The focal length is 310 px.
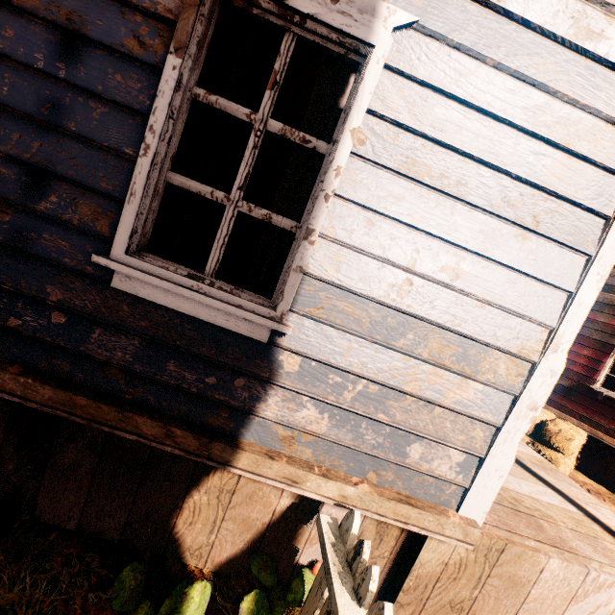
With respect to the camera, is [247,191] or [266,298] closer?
[266,298]

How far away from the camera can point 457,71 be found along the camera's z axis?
4.94 ft

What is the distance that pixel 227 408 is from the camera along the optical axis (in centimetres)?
176

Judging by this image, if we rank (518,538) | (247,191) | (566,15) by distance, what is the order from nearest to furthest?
(566,15)
(518,538)
(247,191)

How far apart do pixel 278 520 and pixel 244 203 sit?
1983 millimetres

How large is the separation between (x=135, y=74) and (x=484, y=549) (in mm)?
3313

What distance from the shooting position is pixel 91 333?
1.67 meters

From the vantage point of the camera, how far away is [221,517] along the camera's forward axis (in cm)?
199

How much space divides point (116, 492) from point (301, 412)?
1.31 metres

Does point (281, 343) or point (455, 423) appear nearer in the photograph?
point (281, 343)

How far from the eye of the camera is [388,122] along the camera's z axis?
1.54 m

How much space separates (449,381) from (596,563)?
1.70 m

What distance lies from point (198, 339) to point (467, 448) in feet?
5.54

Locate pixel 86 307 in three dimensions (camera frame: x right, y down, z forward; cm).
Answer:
(-117, 0, 163)

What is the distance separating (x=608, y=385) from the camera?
694 centimetres

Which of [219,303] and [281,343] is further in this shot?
[281,343]

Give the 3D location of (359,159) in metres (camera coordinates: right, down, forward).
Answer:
(0.27, -0.75, 1.56)

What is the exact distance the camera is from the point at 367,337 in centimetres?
170

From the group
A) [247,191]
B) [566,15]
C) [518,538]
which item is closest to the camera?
[566,15]

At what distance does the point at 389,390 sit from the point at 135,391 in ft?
4.71

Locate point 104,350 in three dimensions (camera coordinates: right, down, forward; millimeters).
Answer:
(-1107, 233, 1675)

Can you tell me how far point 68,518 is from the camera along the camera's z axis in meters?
1.96

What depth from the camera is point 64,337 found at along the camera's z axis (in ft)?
5.44
